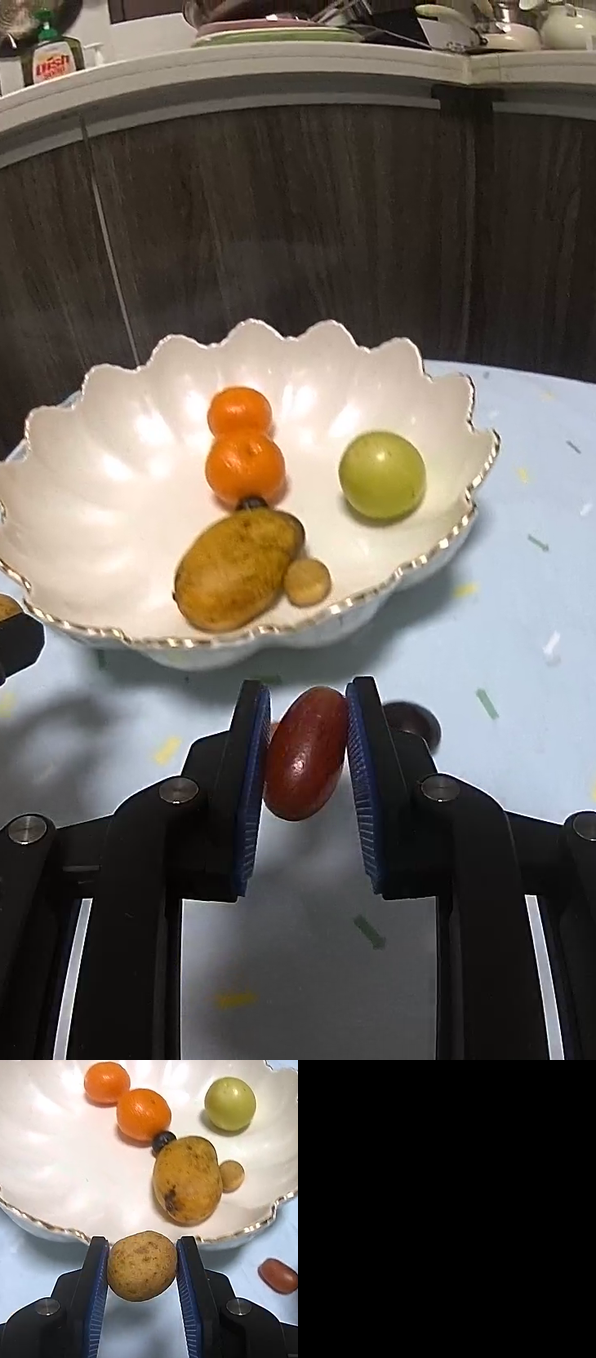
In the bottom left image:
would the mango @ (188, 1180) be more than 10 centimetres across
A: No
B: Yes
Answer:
A
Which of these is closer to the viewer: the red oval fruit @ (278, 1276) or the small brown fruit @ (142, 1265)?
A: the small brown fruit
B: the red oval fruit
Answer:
A
